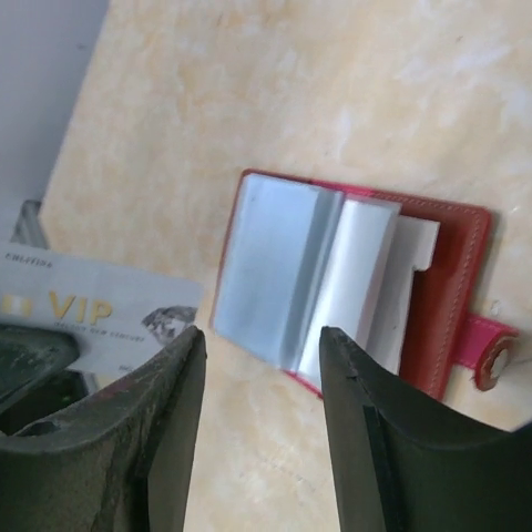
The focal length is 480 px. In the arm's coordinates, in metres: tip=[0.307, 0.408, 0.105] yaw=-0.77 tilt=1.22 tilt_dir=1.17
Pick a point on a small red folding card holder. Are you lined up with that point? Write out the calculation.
Small red folding card holder: pixel (451, 337)
Going straight down, the gripper lands at: (390, 342)
Error right in the image ≈ 0.024 m
Error up in the image ≈ 0.001 m
Image right, in the arm's axes = (cos(yaw), sin(yaw)) = (cos(-0.77), sin(-0.77)) = (0.718, -0.696)
Image up, in the arm's axes = (-sin(yaw), cos(yaw)) = (0.696, 0.718)
Move = error right × image right + error up × image up = 0.024 × (0.718, -0.696) + 0.001 × (0.696, 0.718) = (0.018, -0.016) m
Target = tip + move = (0.307, 0.408) + (0.018, -0.016) = (0.325, 0.392) m
Distance to move = √(0.018² + (-0.016)²) = 0.024 m
Lined up (within 0.02 m)? 0.024 ≥ 0.02, so no
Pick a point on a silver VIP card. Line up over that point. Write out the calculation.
Silver VIP card: pixel (125, 307)
Going straight down, the gripper lands at: (390, 342)
Error right in the image ≈ -0.084 m
Error up in the image ≈ 0.015 m
Image right, in the arm's axes = (cos(yaw), sin(yaw)) = (cos(-0.77), sin(-0.77)) = (0.718, -0.696)
Image up, in the arm's axes = (-sin(yaw), cos(yaw)) = (0.696, 0.718)
Move = error right × image right + error up × image up = -0.084 × (0.718, -0.696) + 0.015 × (0.696, 0.718) = (-0.050, 0.069) m
Target = tip + move = (0.307, 0.408) + (-0.050, 0.069) = (0.257, 0.477) m
Distance to move = √((-0.050)² + 0.069²) = 0.085 m
Lined up before the move (within 0.02 m)? 0.085 ≥ 0.02, so no
